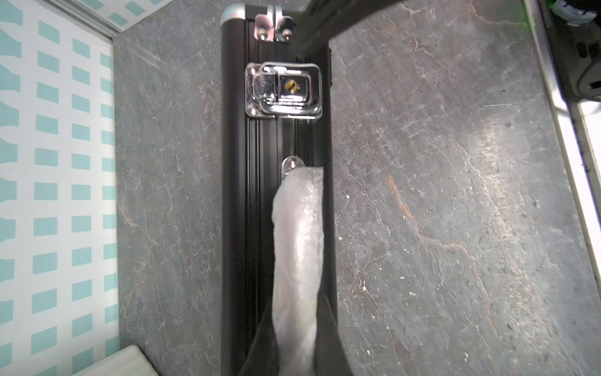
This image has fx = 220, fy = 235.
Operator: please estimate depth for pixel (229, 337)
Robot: approx. 0.105 metres
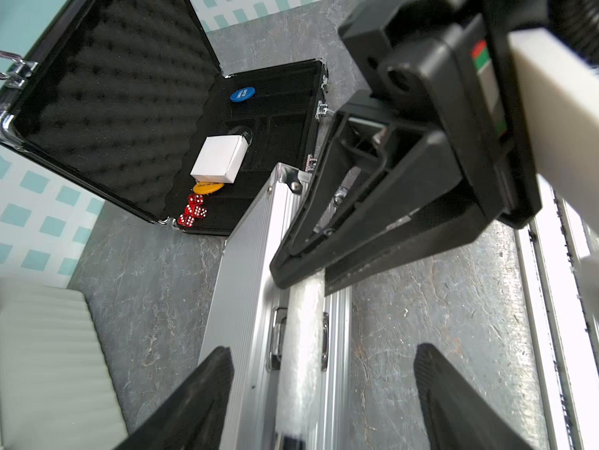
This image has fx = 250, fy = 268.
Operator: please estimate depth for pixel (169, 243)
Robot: approx. 0.448 metres
